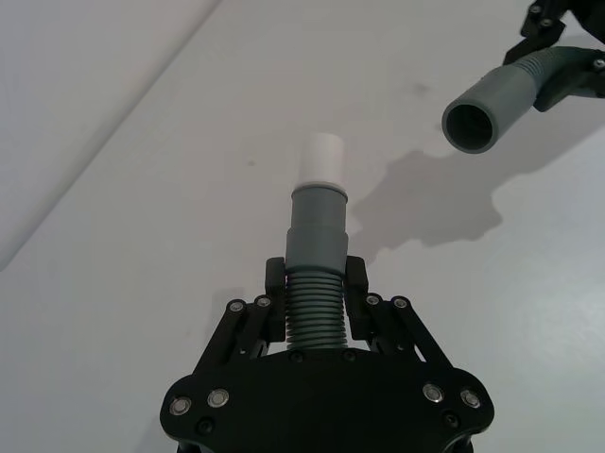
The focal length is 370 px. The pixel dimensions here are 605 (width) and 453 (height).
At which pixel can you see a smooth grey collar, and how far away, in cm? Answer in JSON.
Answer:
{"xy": [319, 222], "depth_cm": 15.7}

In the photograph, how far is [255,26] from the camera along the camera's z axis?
47.6cm

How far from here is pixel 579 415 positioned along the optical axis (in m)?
0.224

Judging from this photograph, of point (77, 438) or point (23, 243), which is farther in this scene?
point (23, 243)

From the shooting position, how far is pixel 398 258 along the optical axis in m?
0.300

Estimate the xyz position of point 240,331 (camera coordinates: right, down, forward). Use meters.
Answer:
(-0.023, 0.039, 0.138)

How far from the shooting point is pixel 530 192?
0.999ft

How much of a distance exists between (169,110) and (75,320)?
24.3cm

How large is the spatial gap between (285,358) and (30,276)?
0.355 m

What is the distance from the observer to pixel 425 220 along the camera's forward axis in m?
0.311

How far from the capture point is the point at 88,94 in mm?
376

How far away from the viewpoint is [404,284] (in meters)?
0.288

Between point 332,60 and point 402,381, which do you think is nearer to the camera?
point 402,381

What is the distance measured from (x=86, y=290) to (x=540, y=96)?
369mm

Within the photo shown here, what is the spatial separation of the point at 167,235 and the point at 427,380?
29.8cm

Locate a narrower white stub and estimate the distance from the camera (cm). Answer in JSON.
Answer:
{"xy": [326, 159], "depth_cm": 17.2}

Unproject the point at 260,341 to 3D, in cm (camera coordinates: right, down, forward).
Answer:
(-1.5, 4.0, 13.2)

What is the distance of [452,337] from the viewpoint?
262mm

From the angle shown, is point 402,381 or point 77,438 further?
point 77,438
